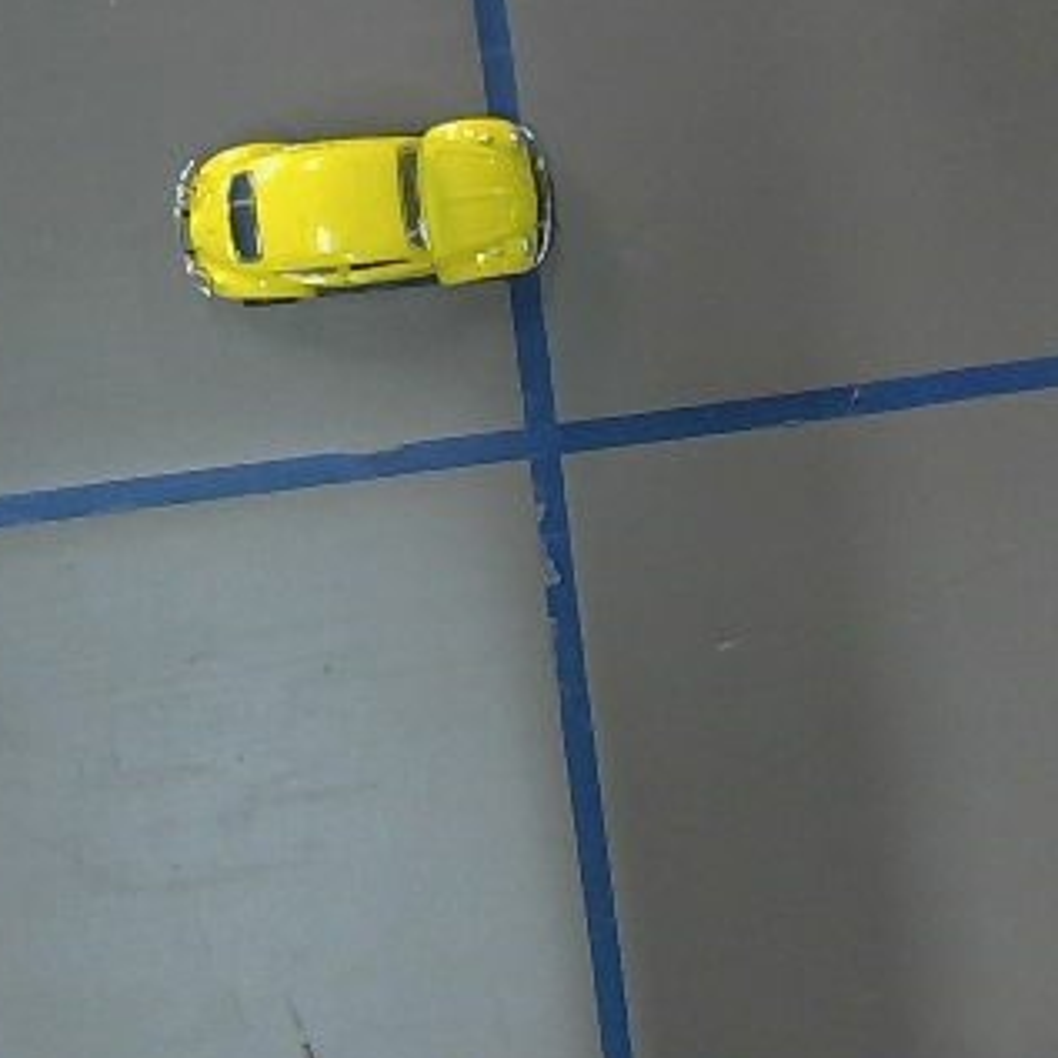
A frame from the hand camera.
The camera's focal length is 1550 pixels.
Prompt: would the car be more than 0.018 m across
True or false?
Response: true

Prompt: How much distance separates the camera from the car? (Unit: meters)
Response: Close to 0.451 m.

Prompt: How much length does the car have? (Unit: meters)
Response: Probably 0.112 m.

